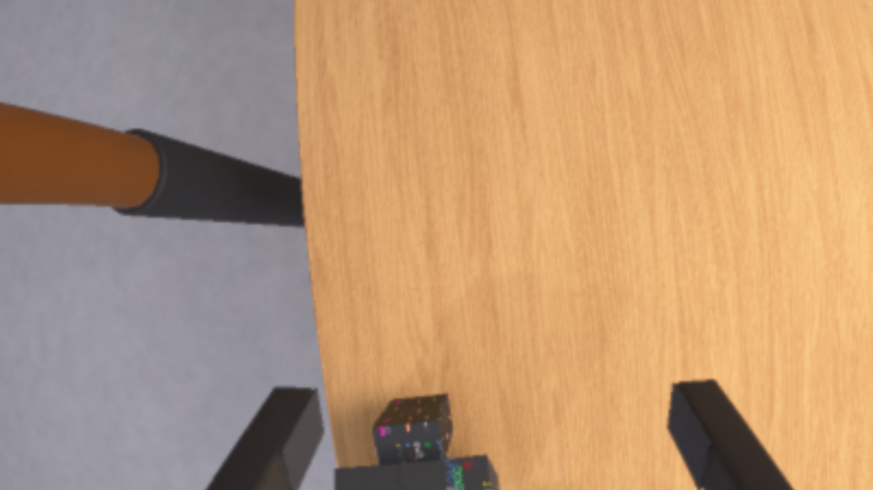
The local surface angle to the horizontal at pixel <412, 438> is 0°.
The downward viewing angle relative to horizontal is 84°.
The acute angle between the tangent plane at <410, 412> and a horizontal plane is 90°.
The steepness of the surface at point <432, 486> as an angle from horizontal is 31°.
